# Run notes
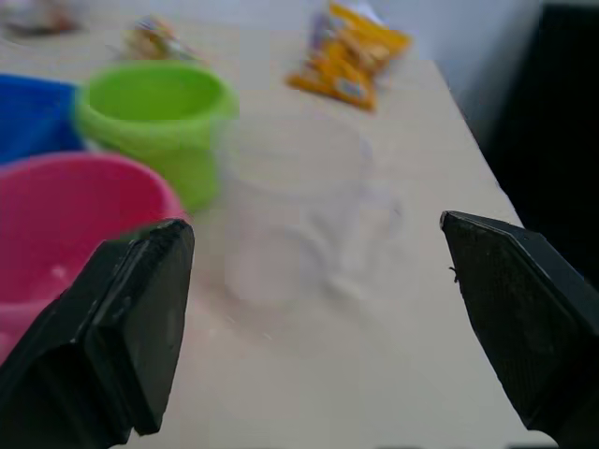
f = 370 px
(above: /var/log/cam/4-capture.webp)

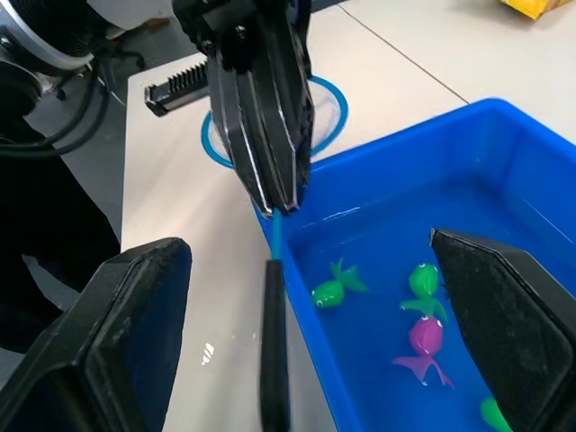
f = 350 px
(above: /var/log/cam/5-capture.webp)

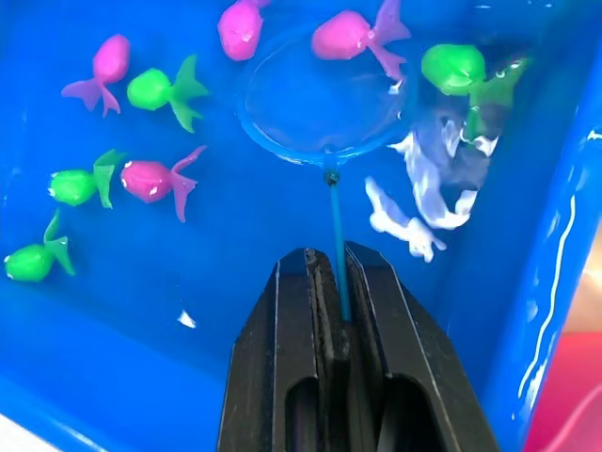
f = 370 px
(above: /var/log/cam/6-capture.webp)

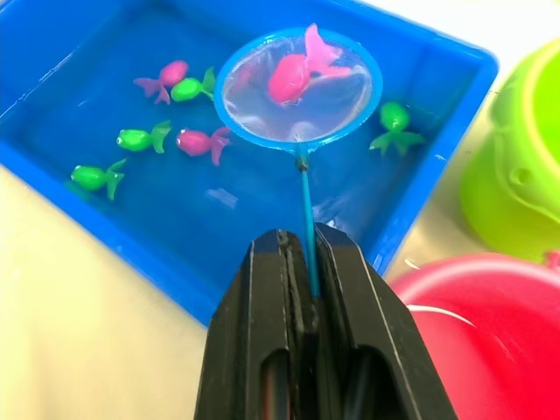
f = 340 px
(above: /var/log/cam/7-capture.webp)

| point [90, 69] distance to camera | 26.8 cm. |
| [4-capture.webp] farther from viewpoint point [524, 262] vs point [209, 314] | Point [209, 314]. |
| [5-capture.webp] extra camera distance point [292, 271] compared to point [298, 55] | 6.8 cm. |
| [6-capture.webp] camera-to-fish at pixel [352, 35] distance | 13.7 cm. |
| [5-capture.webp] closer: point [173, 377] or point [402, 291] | Point [173, 377]. |
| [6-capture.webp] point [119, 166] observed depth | 17.8 cm. |
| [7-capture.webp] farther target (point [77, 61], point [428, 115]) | Point [77, 61]. |
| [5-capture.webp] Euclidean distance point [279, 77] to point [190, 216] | 26.2 cm. |
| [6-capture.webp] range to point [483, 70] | 13.1 cm. |
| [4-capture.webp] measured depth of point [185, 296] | 9.1 cm. |
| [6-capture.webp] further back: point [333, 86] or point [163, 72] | Point [163, 72]. |
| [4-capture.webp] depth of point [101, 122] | 22.0 cm. |
